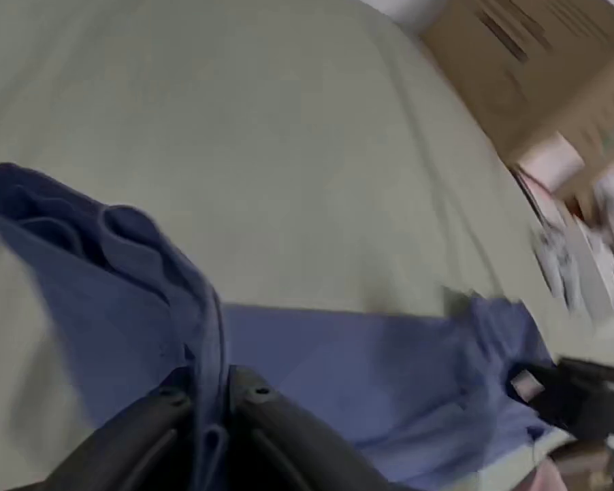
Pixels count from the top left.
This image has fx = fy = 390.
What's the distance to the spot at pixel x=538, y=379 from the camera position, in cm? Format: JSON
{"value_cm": 28.4}
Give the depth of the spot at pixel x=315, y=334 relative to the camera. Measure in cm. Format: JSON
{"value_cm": 30.2}
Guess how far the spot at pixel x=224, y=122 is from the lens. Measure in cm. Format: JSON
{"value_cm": 37.7}
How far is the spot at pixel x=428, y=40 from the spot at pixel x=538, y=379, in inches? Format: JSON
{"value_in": 45.5}
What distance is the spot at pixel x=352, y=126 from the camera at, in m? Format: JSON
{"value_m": 0.515}
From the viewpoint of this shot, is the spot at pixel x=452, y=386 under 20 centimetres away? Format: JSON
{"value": false}
